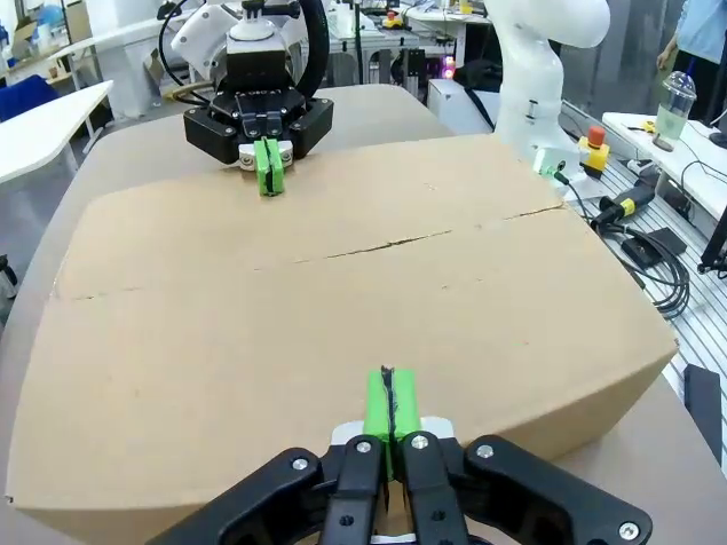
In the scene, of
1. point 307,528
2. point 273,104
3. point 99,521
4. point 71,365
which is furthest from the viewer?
point 273,104

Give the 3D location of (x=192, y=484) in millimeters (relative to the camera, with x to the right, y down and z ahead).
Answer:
(-68, 84, 140)

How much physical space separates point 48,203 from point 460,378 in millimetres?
3091

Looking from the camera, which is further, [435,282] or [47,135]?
[47,135]

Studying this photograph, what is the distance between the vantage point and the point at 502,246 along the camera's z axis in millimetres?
240

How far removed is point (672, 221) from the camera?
67.8 centimetres

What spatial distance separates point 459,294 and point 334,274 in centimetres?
6.8

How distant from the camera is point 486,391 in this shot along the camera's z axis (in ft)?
0.564

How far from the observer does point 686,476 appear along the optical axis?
0.212m

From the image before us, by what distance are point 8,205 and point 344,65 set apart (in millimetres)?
2651

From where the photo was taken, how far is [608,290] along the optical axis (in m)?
0.212

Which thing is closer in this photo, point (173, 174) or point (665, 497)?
point (665, 497)

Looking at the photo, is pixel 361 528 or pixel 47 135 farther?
pixel 47 135

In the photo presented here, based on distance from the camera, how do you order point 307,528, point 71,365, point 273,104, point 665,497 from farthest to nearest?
point 273,104 > point 665,497 > point 71,365 > point 307,528

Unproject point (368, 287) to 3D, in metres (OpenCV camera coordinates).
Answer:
(0.002, 0.008, 0.218)

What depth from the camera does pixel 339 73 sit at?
2.130 meters

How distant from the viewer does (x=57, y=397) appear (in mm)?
163

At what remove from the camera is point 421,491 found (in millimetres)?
87

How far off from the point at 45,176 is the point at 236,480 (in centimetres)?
357.7

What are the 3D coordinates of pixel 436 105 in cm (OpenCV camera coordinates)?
(36.9, -83.8, 195.2)

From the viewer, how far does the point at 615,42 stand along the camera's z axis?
8.090 ft

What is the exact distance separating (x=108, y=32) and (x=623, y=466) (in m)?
3.754

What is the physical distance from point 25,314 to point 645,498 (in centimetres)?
58.0
